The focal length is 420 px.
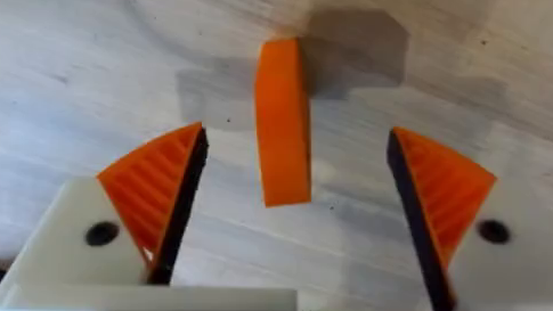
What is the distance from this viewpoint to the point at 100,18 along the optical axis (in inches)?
8.73

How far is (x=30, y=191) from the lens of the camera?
29.7cm

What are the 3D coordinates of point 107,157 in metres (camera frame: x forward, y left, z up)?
(0.276, 0.110, -0.001)

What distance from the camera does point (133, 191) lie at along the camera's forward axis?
0.169m

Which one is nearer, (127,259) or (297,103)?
(127,259)

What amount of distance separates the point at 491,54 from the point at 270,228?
0.183 m

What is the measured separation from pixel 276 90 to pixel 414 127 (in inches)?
4.23

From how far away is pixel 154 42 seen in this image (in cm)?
22.8

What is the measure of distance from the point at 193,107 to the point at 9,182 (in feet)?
0.486

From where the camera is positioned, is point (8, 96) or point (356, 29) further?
point (8, 96)

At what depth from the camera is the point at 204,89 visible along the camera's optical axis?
0.243m

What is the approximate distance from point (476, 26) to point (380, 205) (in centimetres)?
13.1

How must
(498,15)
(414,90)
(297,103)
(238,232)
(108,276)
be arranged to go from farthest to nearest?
(238,232), (414,90), (498,15), (297,103), (108,276)

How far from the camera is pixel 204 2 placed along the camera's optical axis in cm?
21.4

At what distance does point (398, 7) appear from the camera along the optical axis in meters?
0.209

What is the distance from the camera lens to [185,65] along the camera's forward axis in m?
0.234

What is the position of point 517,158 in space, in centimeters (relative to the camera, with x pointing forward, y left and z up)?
(25.8, -15.1, -0.2)

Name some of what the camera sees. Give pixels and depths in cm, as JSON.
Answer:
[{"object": "small loose orange plastic wedge", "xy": [283, 121], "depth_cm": 17.4}]
